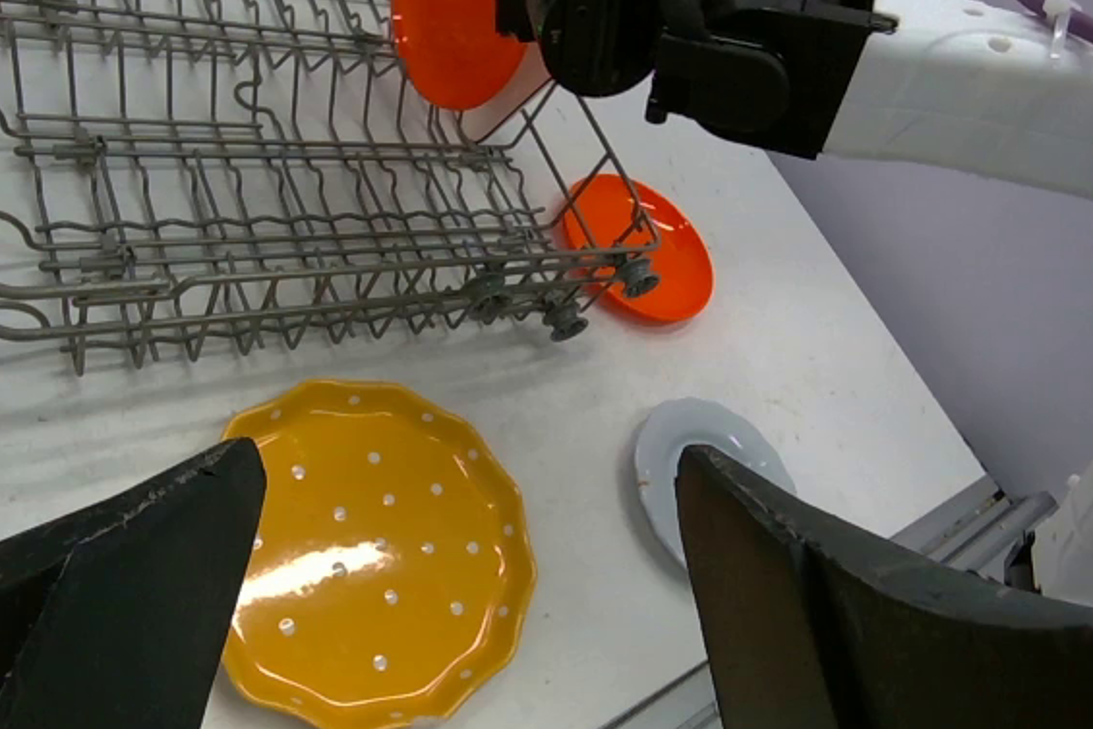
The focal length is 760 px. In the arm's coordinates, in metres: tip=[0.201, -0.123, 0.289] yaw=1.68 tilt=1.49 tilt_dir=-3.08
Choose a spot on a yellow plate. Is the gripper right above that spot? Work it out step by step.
Yellow plate: pixel (393, 571)
Where the gripper would land: (218, 703)
Offset right in the picture ≈ 0.078 m
Offset up in the picture ≈ 0.074 m
Picture right, in the arm's axes = (cos(yaw), sin(yaw)) = (cos(1.68), sin(1.68)) = (-0.109, 0.994)
Picture up, in the arm's axes = (-sin(yaw), cos(yaw)) = (-0.994, -0.109)
Move = offset right * picture right + offset up * picture up = 0.078 * (-0.109, 0.994) + 0.074 * (-0.994, -0.109) = (-0.082, 0.069) m
Target = tip + move = (0.201, -0.123) + (-0.082, 0.069) = (0.119, -0.054) m
Length of the move = sqrt((-0.082)^2 + 0.069^2) = 0.107 m
Lined up (within 0.02 m)? 0.107 >= 0.02, so no
